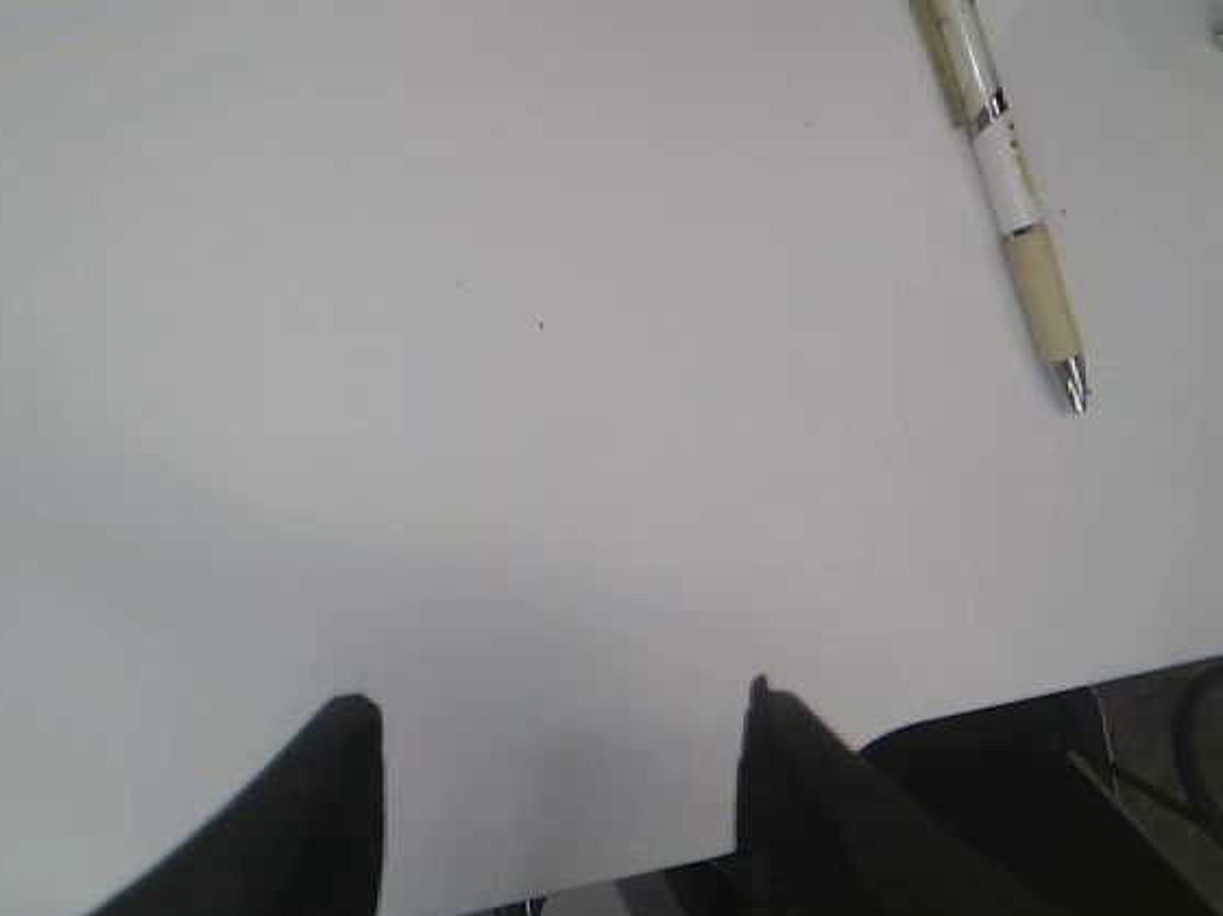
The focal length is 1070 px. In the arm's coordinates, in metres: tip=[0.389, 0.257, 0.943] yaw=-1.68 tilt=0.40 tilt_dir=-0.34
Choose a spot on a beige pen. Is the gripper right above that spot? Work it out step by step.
Beige pen: at (951, 33)
Where the gripper would land: (493, 612)
Offset right in the image ≈ 0.128 m
Offset up in the image ≈ 0.165 m
Image right, in the arm's axes = (cos(yaw), sin(yaw)) = (cos(-1.68), sin(-1.68)) = (-0.109, -0.994)
Image up, in the arm's axes = (-sin(yaw), cos(yaw)) = (0.994, -0.109)
Move = offset right × image right + offset up × image up = 0.128 × (-0.109, -0.994) + 0.165 × (0.994, -0.109) = (0.150, -0.145) m
Goal = tip + move = (0.389, 0.257) + (0.150, -0.145) = (0.539, 0.112) m
Length of the move = √(0.150² + (-0.145)²) = 0.209 m
Lined up (within 0.02 m)? 0.209 ≥ 0.02, so no
